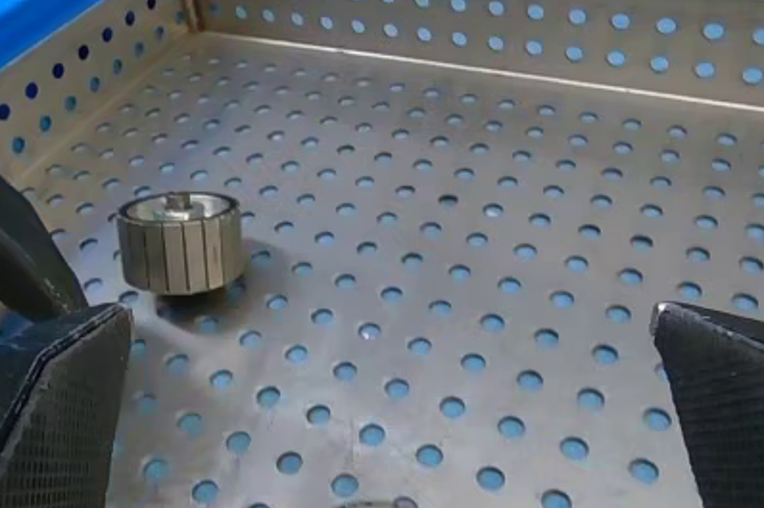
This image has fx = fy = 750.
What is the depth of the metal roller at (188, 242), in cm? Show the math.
Actual span ≈ 3.3 cm
Endpoints: (121, 249), (239, 238)
Span in the image = √((239 - 121)² + (249 - 238)²) = 119 px
Distance = focal length · actual span / span in the image = 750 · 3.3 / 119 = 20.8 cm
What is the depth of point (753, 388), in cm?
7.9
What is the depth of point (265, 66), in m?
0.320
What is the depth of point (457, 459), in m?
0.172
